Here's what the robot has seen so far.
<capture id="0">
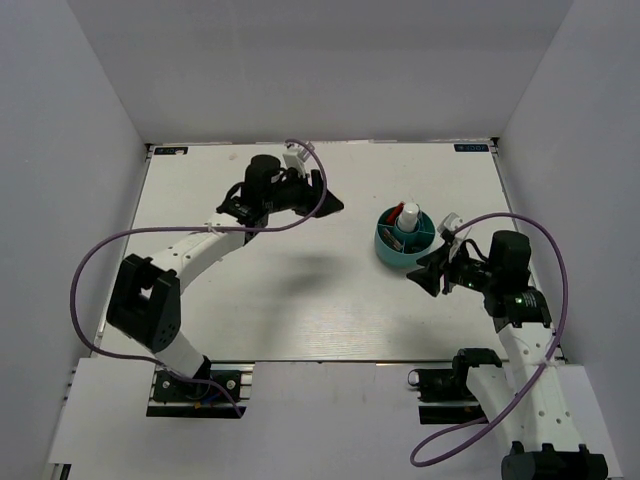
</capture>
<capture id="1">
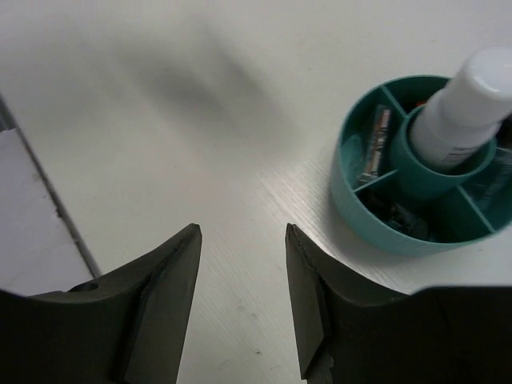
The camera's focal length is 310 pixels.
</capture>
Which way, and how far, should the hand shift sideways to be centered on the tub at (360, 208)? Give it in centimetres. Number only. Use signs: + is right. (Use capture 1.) +8.7
